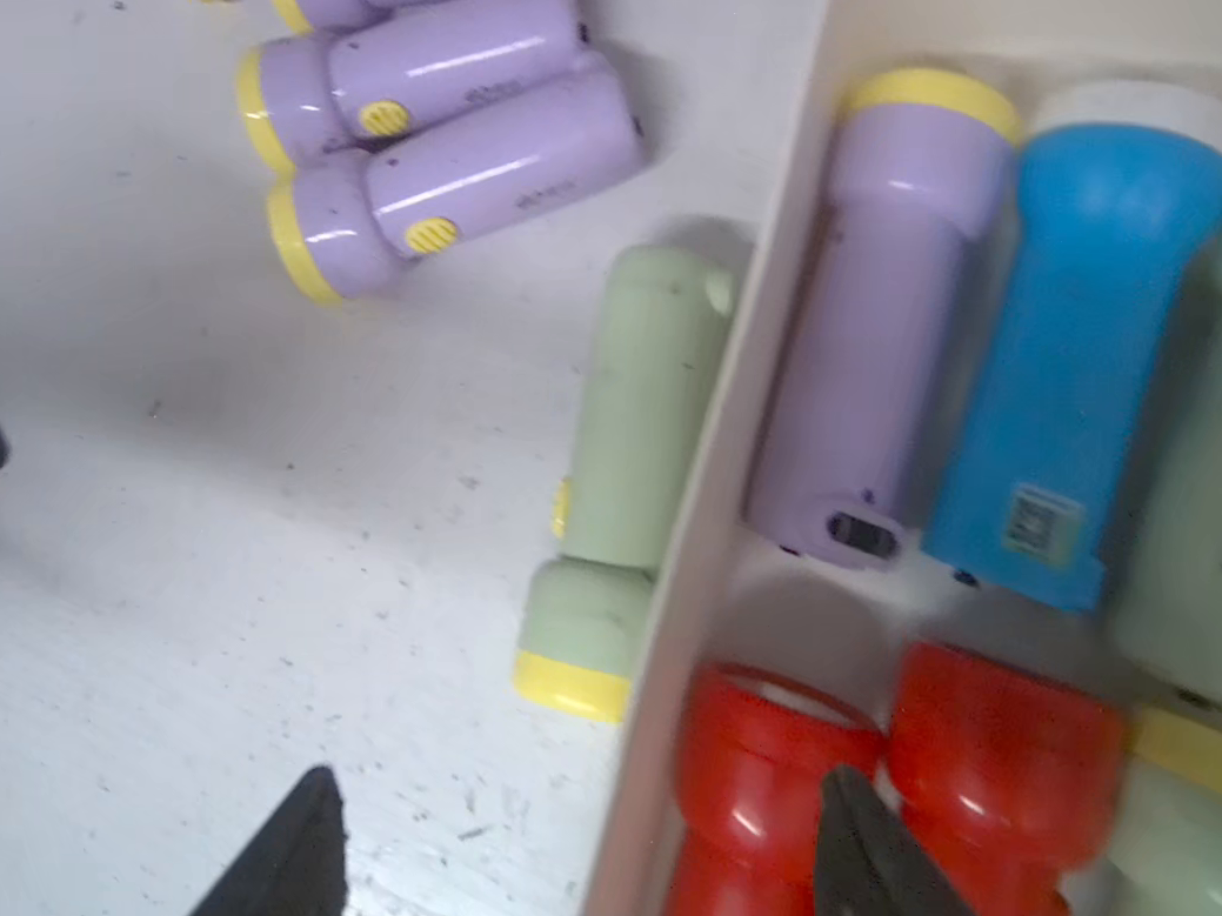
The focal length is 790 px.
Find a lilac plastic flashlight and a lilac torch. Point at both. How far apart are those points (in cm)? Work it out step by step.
Lilac plastic flashlight: at (928, 132), depth ≈ 20.1 cm
Lilac torch: at (324, 92), depth ≈ 27.2 cm
Offset across the image ≈ 17.9 cm
Depth offset = 27.2 - 20.1 = 7.1 cm
Straight-line distance = sqrt(offset across the image^2 + depth offset^2) = sqrt(17.9^2 + 7.1^2) = 19.3 cm
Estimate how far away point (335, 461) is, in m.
0.279
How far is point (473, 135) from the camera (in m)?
0.253
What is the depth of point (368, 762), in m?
0.248
